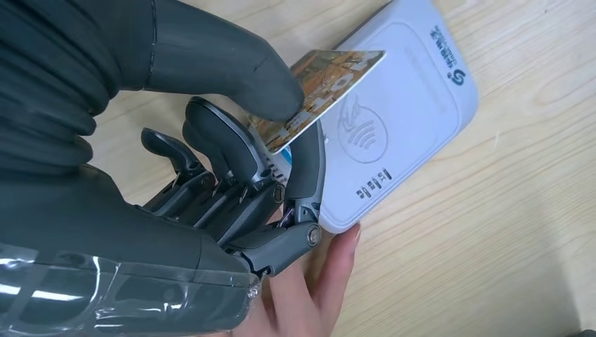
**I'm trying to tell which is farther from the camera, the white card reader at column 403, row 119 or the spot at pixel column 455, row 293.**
The spot at pixel column 455, row 293 is the farther one.

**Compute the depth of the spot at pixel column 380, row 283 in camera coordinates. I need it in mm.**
The spot at pixel column 380, row 283 sits about 235 mm away.

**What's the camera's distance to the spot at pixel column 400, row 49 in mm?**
Somewhere near 168 mm.

